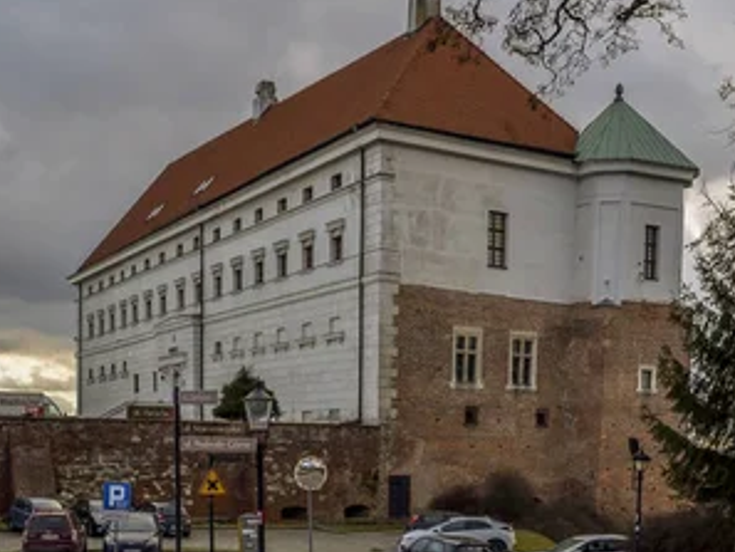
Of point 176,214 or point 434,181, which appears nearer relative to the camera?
point 434,181

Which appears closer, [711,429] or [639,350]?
[711,429]

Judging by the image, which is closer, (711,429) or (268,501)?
(711,429)

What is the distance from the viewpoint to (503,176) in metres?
54.0

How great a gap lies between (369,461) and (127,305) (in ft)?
116

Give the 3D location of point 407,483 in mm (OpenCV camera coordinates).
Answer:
(1663, 8725, 49622)

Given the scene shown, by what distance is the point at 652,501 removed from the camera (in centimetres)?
5364

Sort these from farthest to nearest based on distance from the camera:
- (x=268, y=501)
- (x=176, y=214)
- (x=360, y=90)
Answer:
(x=176, y=214) > (x=360, y=90) > (x=268, y=501)

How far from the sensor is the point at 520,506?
50.8 metres

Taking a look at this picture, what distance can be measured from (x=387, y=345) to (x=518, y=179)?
417 inches

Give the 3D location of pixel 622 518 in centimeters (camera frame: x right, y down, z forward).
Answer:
(1132, 1076, 5239)

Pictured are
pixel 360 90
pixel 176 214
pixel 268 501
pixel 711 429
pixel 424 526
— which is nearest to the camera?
pixel 711 429

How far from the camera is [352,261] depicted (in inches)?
2043

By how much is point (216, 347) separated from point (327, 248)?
518 inches

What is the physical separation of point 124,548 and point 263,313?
26.6 meters

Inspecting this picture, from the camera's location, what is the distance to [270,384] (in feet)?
188

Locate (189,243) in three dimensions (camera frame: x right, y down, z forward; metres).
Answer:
(-10.36, -1.85, 69.55)

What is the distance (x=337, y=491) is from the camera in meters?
48.8

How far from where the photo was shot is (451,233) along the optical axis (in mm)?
52151

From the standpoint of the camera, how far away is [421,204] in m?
51.3

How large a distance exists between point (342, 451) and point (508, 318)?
33.2ft

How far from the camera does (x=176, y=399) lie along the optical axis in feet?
57.5

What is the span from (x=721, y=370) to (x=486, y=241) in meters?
22.7
